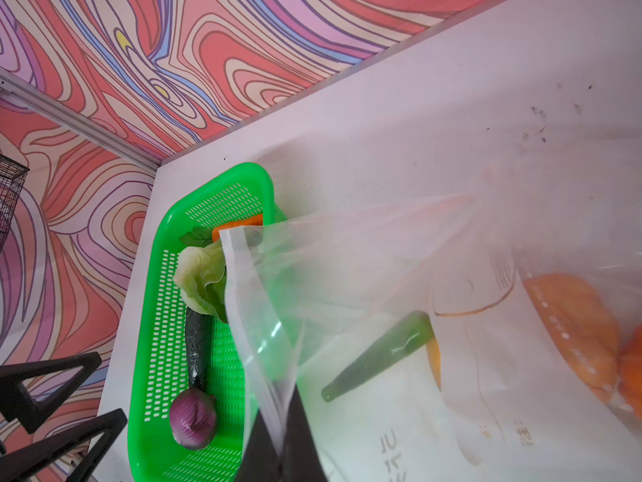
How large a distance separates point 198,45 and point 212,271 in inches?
15.28

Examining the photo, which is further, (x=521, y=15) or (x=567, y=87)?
(x=521, y=15)

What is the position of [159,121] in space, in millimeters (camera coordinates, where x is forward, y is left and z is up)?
(617, 403, 278)

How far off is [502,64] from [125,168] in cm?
83.7

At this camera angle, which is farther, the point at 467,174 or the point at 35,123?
the point at 35,123

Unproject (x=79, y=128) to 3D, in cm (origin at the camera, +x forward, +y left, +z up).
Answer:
(59.8, 61.4, 26.8)

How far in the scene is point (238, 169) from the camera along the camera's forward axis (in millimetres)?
373

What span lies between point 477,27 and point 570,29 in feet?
0.304

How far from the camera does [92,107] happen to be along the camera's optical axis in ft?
1.914

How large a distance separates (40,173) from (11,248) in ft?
0.561

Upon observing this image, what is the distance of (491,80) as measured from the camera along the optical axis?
34.0 cm

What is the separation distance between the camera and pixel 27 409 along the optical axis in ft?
0.697

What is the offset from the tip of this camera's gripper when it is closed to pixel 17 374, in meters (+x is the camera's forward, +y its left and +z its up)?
(0.110, 0.257, -0.063)

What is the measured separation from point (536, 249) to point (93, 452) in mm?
396

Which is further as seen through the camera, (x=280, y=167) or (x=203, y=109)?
(x=203, y=109)

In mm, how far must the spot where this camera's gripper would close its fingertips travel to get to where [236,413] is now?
352

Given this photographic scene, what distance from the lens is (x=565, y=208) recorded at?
0.275m

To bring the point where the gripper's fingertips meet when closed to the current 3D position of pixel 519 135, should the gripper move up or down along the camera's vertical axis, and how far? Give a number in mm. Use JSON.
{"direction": "up", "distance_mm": 151}

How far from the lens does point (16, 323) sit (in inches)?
18.96

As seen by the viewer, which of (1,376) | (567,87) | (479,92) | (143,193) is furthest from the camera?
(143,193)

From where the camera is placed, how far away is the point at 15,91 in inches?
19.57

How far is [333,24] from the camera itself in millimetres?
420

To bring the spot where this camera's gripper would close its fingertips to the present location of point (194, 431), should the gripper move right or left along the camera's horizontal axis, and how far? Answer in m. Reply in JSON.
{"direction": "left", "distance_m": 0.153}

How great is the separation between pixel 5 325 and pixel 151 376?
408 millimetres

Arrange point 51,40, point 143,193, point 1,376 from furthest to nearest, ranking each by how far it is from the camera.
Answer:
point 143,193 → point 51,40 → point 1,376

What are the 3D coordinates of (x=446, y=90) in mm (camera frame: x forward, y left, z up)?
(364, -152, 176)

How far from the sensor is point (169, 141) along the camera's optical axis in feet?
2.248
